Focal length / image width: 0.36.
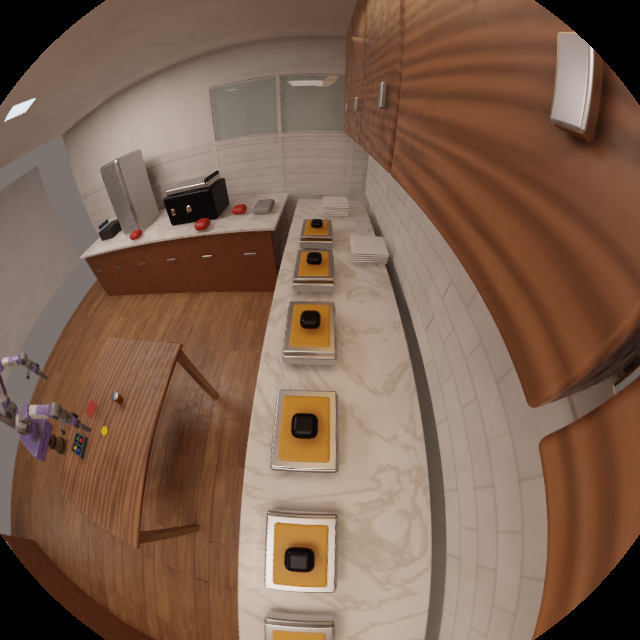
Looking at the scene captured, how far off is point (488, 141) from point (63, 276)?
24.335 ft

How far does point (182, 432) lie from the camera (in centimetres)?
162.3

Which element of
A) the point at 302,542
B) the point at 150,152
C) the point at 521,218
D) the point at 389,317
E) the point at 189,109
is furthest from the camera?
the point at 150,152

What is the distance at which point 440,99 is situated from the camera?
0.230 metres

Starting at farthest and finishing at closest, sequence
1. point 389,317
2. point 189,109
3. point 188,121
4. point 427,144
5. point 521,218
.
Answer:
1. point 188,121
2. point 189,109
3. point 389,317
4. point 427,144
5. point 521,218

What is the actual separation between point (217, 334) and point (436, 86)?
8.330 ft

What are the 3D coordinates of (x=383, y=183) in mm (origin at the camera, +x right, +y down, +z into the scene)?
(554, -1191, 1733)

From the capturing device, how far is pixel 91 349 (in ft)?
6.843

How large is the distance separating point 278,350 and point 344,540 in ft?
3.066

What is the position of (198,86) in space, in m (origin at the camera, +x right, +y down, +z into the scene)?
(-1.430, -2.748, 1.446)

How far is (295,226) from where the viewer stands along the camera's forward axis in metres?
2.010

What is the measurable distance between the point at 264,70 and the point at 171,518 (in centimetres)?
440.2

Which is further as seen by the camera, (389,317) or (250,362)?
(250,362)

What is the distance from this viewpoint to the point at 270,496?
710 mm

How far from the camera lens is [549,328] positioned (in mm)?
131

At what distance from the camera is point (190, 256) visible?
2.301 metres

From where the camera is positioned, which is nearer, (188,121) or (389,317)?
(389,317)

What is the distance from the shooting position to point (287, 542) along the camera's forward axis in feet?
1.683

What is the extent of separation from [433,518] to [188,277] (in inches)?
127.71

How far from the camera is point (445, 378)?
843mm

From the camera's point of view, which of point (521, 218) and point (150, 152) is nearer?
point (521, 218)

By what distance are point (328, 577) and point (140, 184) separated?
12.390 feet

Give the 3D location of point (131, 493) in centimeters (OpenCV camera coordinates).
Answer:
(-96.7, 89.0, 66.3)
